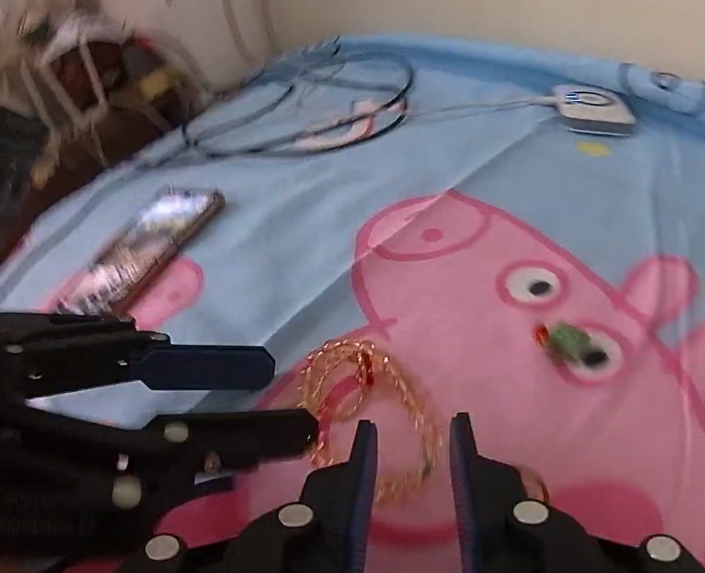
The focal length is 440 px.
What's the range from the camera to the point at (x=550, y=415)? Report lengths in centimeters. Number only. 13.8
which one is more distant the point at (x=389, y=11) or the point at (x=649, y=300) point at (x=389, y=11)
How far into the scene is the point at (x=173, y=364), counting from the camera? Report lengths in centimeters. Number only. 15.7
